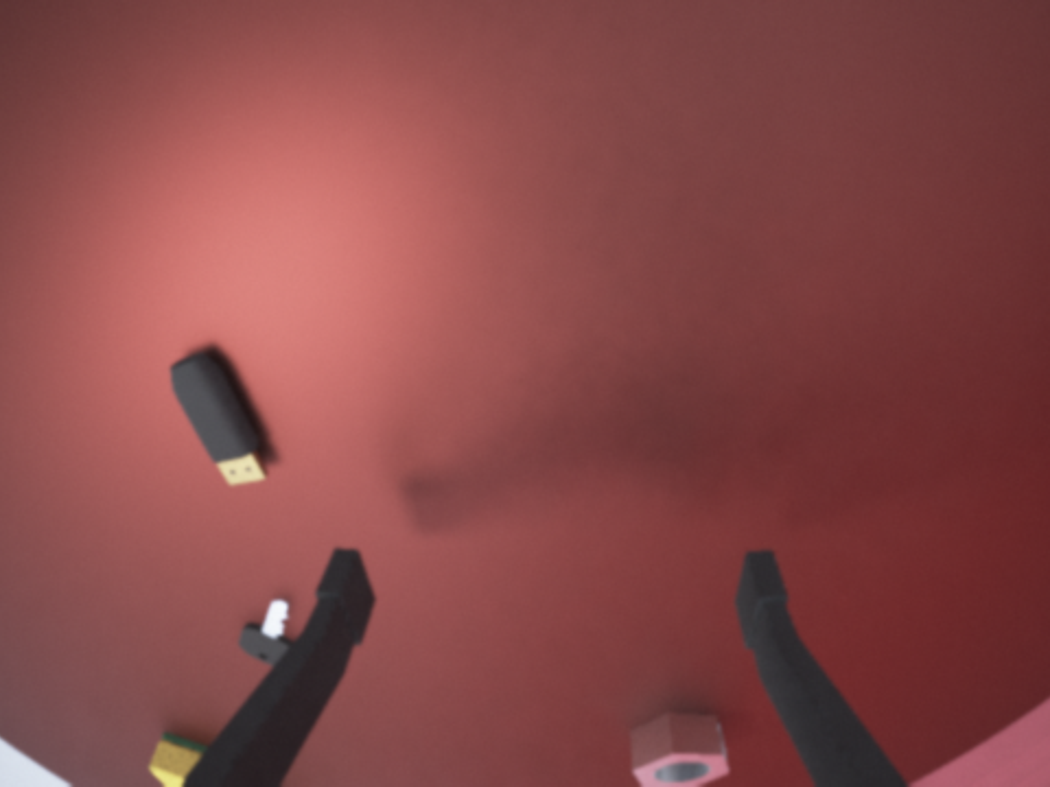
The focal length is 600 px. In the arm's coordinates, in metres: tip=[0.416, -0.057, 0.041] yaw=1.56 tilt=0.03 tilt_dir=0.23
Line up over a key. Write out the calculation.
Key: pixel (267, 635)
Going straight down, the gripper lands at: (553, 520)
Offset right in the picture ≈ -0.115 m
Offset up in the picture ≈ -0.063 m
Picture right, in the arm's axes = (cos(yaw), sin(yaw)) = (cos(1.56), sin(1.56)) = (0.011, 1.000)
Picture up, in the arm's axes = (-sin(yaw), cos(yaw)) = (-1.000, 0.011)
Move = offset right * picture right + offset up * picture up = -0.115 * (0.011, 1.000) + (-0.063) * (-1.000, 0.011) = (0.062, -0.116) m
Goal = tip + move = (0.416, -0.057) + (0.062, -0.116) = (0.478, -0.173) m
Length of the move = sqrt(0.062^2 + (-0.116)^2) = 0.132 m
Lined up before the move (within 0.02 m)? 0.132 >= 0.02, so no
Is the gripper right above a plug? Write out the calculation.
Plug: pixel (217, 418)
Going straight down, the gripper lands at: (553, 520)
Offset right in the picture ≈ -0.089 m
Offset up in the picture ≈ 0.041 m
Picture right, in the arm's axes = (cos(yaw), sin(yaw)) = (cos(1.56), sin(1.56)) = (0.011, 1.000)
Picture up, in the arm's axes = (-sin(yaw), cos(yaw)) = (-1.000, 0.011)
Move = offset right * picture right + offset up * picture up = -0.089 * (0.011, 1.000) + 0.041 * (-1.000, 0.011) = (-0.042, -0.089) m
Goal = tip + move = (0.416, -0.057) + (-0.042, -0.089) = (0.374, -0.146) m
Length of the move = sqrt((-0.042)^2 + (-0.089)^2) = 0.098 m
Lined up (within 0.02 m)? 0.098 >= 0.02, so no
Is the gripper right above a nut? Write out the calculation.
Nut: pixel (677, 746)
Going straight down, the gripper lands at: (553, 520)
Offset right in the picture ≈ 0.044 m
Offset up in the picture ≈ -0.115 m
Picture right, in the arm's axes = (cos(yaw), sin(yaw)) = (cos(1.56), sin(1.56)) = (0.011, 1.000)
Picture up, in the arm's axes = (-sin(yaw), cos(yaw)) = (-1.000, 0.011)
Move = offset right * picture right + offset up * picture up = 0.044 * (0.011, 1.000) + (-0.115) * (-1.000, 0.011) = (0.115, 0.043) m
Goal = tip + move = (0.416, -0.057) + (0.115, 0.043) = (0.531, -0.014) m
Length of the move = sqrt(0.115^2 + 0.043^2) = 0.123 m
Lined up (within 0.02 m)? 0.123 >= 0.02, so no
